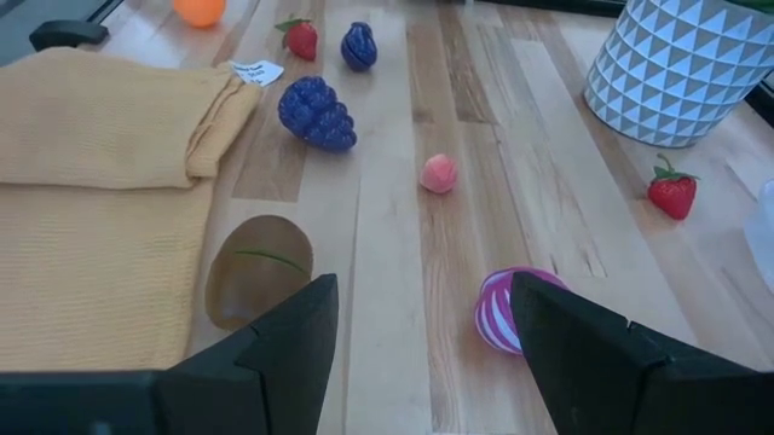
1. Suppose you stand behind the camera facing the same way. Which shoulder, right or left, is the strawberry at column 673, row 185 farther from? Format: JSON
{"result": "left"}
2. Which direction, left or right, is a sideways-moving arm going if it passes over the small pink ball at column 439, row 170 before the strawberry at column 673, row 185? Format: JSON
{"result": "right"}
